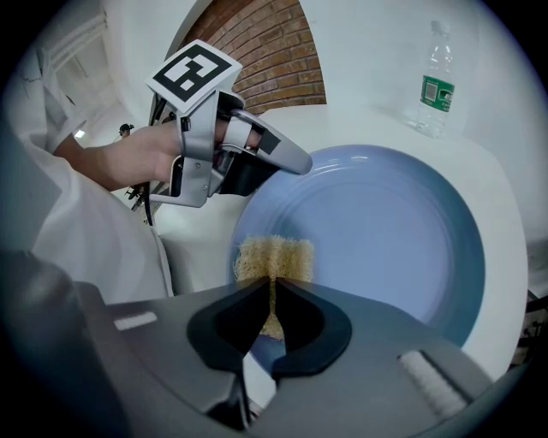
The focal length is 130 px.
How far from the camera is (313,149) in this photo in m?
0.22

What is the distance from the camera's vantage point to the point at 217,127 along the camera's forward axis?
100mm

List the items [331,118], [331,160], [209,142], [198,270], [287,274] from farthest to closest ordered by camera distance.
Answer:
1. [331,118]
2. [198,270]
3. [331,160]
4. [287,274]
5. [209,142]

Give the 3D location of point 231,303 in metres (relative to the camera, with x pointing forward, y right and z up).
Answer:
(0.058, -0.022, -0.047)

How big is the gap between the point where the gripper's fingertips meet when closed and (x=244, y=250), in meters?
0.03

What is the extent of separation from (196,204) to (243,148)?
73mm

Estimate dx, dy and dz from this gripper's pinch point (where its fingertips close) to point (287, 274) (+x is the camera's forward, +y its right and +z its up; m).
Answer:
(0.005, 0.020, -0.002)

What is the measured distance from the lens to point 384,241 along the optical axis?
104 mm

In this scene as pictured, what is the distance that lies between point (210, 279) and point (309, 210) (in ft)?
0.53

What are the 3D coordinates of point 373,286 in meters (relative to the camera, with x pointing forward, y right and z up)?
(0.091, 0.091, -0.066)

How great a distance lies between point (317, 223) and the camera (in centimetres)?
13.8

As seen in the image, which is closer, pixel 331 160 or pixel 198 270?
pixel 331 160

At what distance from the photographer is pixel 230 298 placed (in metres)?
0.06

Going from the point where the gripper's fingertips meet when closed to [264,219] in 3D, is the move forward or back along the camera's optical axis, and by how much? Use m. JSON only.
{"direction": "forward", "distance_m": 0.043}

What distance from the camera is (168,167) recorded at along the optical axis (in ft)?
0.36

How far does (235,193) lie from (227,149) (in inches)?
2.90

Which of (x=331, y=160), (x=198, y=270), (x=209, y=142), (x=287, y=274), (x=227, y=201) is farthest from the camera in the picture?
(x=227, y=201)

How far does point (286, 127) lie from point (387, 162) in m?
0.28

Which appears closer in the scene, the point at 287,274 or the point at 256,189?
the point at 287,274

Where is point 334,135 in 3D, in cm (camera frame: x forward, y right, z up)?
(22.5, 12.5, 16.0)

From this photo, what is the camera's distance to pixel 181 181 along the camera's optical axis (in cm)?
10.7

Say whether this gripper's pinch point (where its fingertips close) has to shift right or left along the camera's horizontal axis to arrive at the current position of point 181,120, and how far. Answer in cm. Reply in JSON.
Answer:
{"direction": "left", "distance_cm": 6.5}

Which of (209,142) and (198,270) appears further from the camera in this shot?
(198,270)

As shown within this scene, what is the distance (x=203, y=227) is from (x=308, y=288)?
20.2cm

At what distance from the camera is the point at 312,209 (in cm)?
14.8

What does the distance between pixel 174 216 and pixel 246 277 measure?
280 mm

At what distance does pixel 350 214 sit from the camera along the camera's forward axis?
0.13m
